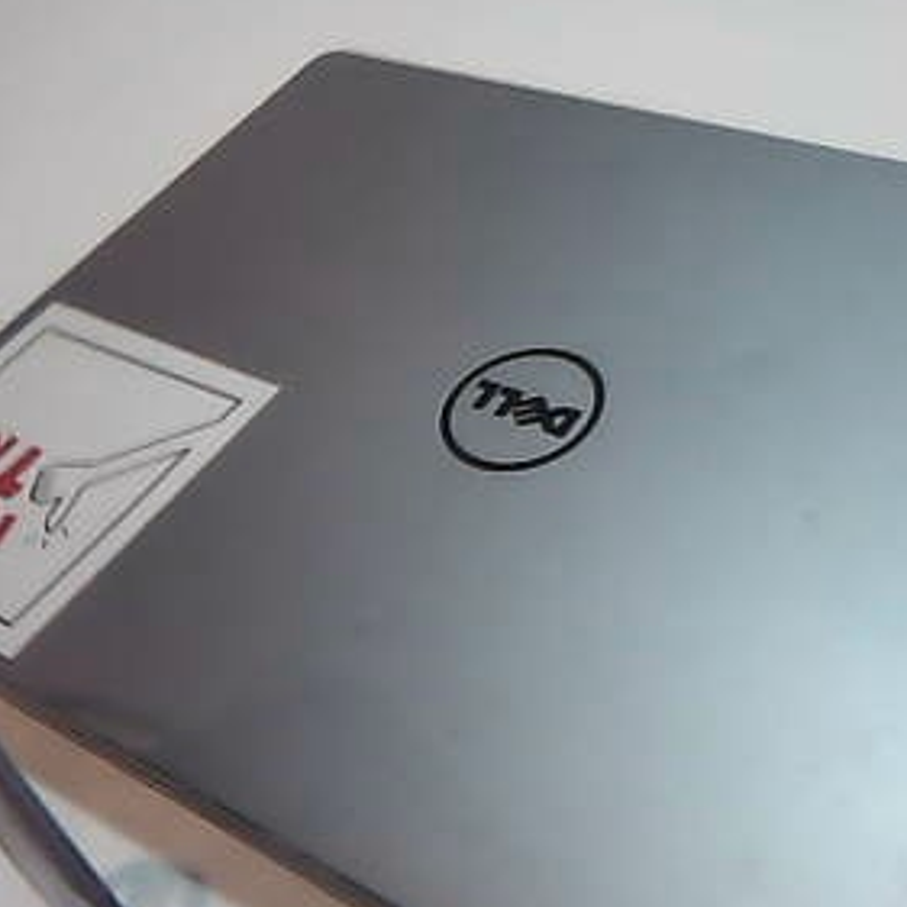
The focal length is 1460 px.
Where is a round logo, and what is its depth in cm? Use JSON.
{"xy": [518, 408], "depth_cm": 34.7}
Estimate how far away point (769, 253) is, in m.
0.368
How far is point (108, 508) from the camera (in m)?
0.353
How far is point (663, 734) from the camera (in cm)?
28.0
